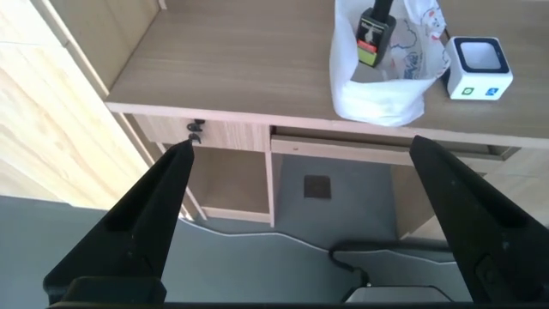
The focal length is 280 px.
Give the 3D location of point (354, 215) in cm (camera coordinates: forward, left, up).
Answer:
(114.6, -34.1, -23.0)

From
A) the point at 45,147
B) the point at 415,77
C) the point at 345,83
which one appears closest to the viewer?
the point at 345,83

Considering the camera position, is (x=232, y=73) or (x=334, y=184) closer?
(x=232, y=73)

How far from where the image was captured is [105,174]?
0.825 m

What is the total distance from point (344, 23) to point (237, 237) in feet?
2.882

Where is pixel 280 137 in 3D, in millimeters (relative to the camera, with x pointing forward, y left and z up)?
(600, -22, 45)

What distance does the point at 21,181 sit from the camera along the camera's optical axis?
0.969 meters

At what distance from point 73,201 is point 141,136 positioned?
2.039 ft

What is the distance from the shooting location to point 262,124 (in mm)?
555

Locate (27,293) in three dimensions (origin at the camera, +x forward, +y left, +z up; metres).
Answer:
(1.010, 0.860, -0.475)

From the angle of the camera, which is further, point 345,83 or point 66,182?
point 66,182

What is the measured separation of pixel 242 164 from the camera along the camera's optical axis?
1133 millimetres

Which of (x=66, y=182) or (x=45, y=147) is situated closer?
(x=45, y=147)

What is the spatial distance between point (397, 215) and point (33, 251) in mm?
1424

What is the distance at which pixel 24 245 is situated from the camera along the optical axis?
3.641 ft

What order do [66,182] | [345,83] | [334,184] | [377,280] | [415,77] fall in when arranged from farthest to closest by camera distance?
1. [334,184]
2. [377,280]
3. [66,182]
4. [415,77]
5. [345,83]

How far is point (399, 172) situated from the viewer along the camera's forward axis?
113.2 cm

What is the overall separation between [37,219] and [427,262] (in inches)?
61.66

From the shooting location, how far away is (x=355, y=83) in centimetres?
41.0

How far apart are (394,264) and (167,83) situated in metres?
0.988

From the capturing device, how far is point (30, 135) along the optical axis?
686 mm

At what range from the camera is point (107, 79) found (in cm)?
54.0

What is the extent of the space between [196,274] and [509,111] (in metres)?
1.021
